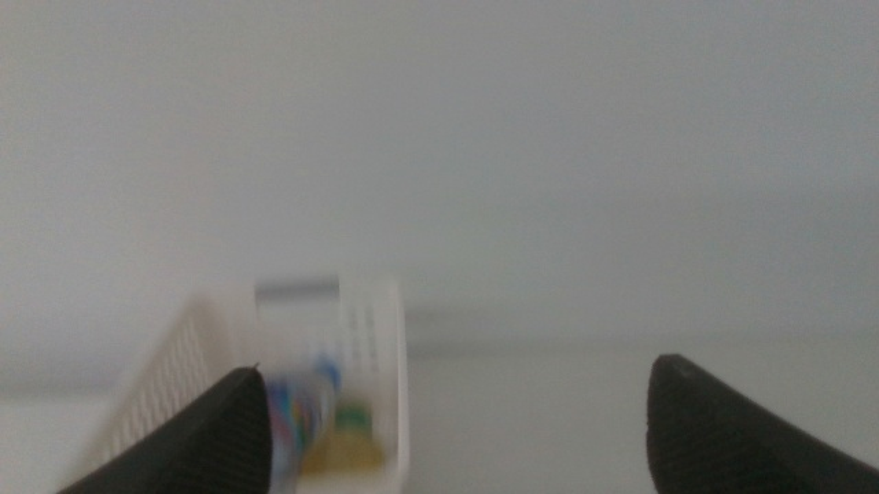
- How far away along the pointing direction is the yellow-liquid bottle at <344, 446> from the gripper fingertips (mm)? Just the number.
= 299
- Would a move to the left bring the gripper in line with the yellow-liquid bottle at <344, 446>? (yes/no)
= yes
